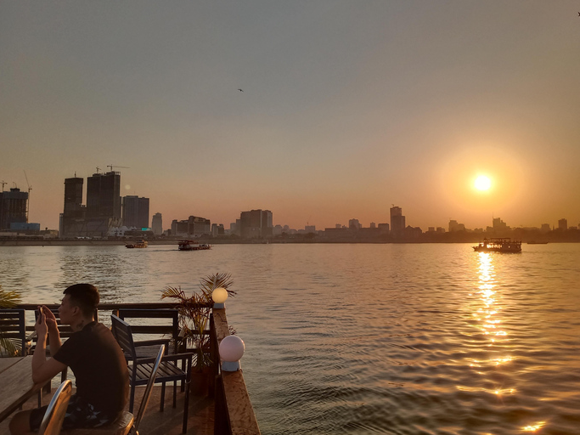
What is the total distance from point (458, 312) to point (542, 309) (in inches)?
217

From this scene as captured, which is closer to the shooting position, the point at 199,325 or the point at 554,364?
the point at 199,325

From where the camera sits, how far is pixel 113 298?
3145cm

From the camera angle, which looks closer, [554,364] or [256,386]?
[256,386]

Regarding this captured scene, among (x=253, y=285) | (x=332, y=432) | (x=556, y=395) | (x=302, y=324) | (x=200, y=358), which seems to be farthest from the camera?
(x=253, y=285)

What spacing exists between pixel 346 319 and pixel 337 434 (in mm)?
12419

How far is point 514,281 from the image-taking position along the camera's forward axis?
143 feet

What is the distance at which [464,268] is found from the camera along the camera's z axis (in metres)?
67.8

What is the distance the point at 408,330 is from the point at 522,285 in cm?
2756

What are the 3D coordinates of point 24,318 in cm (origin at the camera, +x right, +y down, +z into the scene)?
(-359, 136, 567)

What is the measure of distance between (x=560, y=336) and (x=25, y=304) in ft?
60.9

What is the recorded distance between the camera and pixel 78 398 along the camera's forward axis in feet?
10.2

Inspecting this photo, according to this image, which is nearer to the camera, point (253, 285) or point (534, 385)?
point (534, 385)

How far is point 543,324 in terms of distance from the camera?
748 inches

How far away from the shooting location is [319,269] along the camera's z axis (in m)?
61.6

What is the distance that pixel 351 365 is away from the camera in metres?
12.0

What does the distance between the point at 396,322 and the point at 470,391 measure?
949 centimetres

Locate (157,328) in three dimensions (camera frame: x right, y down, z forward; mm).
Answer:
(-2043, 1715, 6423)

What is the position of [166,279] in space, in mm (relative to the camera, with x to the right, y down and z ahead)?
(-14493, 7278, 48991)

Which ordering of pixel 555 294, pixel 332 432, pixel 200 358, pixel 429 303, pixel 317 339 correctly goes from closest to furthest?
pixel 200 358
pixel 332 432
pixel 317 339
pixel 429 303
pixel 555 294

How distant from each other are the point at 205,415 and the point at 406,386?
21.4 ft

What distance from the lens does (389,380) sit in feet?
35.0

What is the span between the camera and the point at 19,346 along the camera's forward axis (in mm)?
6022
